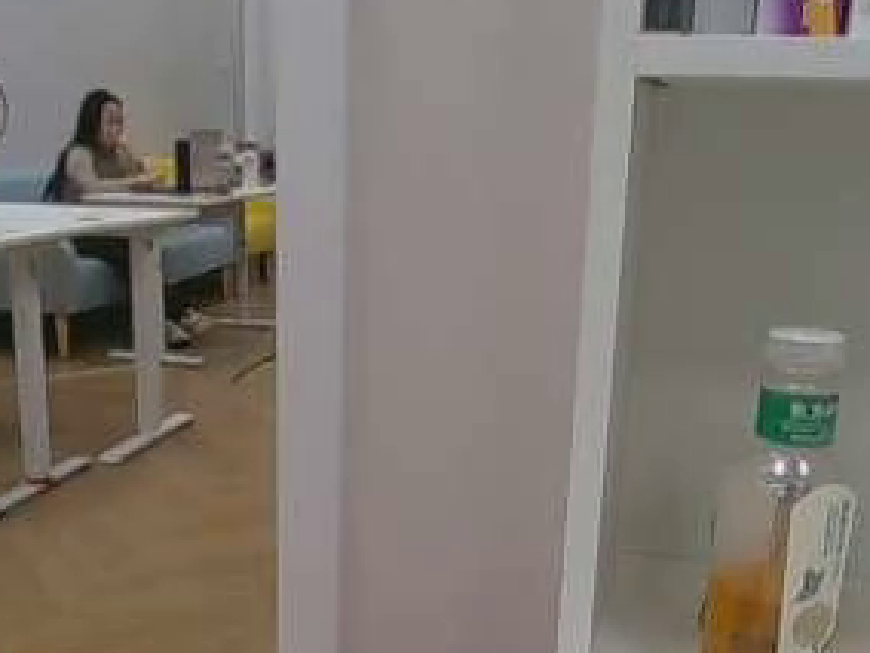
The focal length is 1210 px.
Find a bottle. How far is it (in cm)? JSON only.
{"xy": [782, 534], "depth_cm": 62.4}
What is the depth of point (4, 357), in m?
5.116
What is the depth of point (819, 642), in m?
0.651
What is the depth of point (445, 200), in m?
0.851
